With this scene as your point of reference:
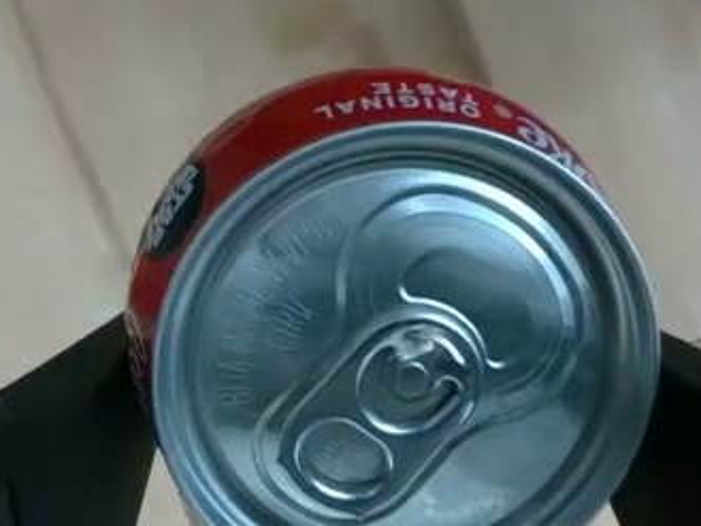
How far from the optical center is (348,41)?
0.254 meters

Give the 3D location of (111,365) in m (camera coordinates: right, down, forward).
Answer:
(-0.028, 0.012, 0.081)

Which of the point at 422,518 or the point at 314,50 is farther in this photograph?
the point at 314,50

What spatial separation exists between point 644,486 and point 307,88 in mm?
64

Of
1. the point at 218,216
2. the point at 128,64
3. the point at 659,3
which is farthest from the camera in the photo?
the point at 128,64

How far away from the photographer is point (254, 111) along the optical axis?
83mm

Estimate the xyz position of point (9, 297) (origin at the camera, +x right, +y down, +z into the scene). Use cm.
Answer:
(-12.8, 1.3, 25.3)

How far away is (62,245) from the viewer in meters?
0.253

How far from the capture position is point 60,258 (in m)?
0.253

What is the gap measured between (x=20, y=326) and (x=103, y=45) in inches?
4.31

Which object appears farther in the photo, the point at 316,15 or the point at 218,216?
the point at 316,15

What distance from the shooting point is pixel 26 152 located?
0.817 ft

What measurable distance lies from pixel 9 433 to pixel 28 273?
208 millimetres

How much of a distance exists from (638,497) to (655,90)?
16.5cm

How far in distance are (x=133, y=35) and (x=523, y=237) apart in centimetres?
21.4

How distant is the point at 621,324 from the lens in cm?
8.1

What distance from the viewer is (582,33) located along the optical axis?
216mm

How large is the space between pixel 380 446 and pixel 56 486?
0.034 metres

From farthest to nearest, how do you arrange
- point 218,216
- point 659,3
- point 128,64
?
point 128,64 → point 659,3 → point 218,216

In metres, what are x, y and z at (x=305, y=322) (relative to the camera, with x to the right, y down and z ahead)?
(-0.005, 0.006, 0.075)

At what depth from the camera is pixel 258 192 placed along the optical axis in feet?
0.234

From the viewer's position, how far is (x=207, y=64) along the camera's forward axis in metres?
0.251
